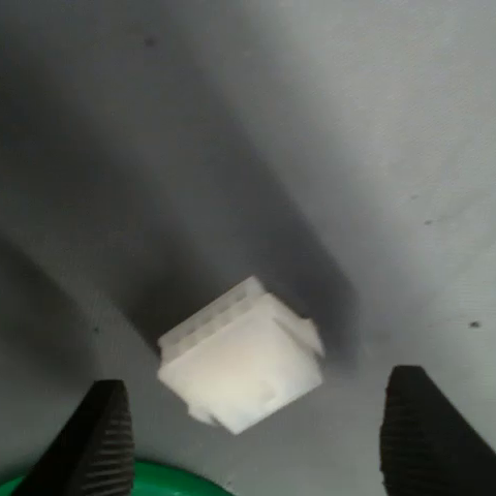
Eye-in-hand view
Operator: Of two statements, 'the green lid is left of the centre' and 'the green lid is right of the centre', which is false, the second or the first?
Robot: the second
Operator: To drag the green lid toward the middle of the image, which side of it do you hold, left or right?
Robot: right
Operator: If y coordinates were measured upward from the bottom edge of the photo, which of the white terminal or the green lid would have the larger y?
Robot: the white terminal
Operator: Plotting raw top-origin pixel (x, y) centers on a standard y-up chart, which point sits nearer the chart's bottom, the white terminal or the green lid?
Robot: the white terminal
